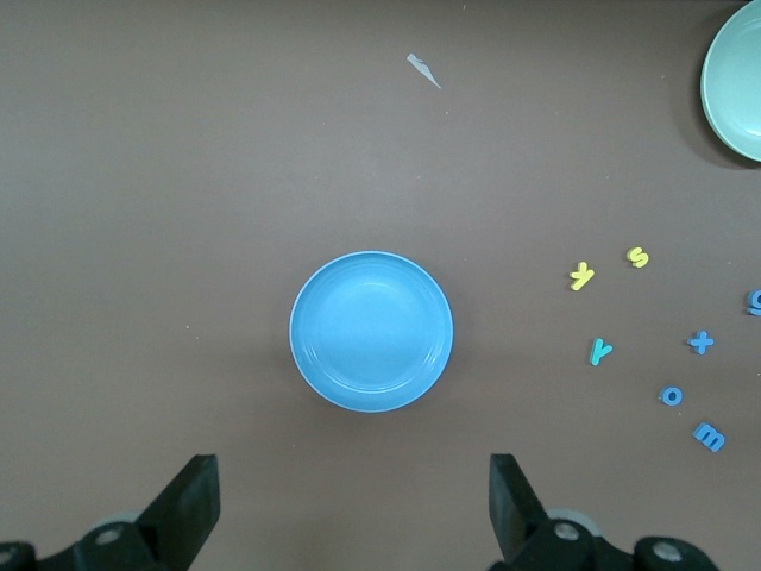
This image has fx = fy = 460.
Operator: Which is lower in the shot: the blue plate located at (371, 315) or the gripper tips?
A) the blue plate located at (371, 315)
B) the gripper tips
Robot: B
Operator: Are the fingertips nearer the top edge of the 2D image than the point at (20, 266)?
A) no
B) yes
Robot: A
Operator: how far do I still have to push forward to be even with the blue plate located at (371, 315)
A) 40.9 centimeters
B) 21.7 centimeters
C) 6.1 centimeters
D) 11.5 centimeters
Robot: A
